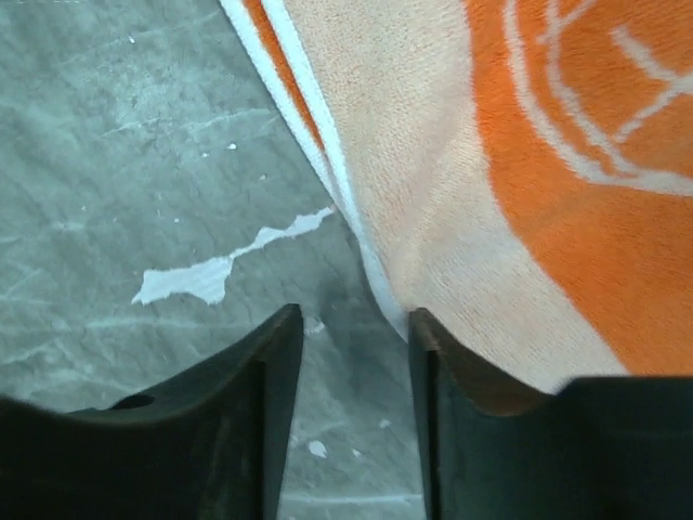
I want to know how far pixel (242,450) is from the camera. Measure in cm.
8.4 cm
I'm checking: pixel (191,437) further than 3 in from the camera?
No
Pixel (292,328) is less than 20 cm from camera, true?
Yes
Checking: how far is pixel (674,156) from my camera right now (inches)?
5.3 in
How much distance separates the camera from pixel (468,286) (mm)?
159 mm
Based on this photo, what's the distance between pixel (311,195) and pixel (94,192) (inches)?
2.8 in
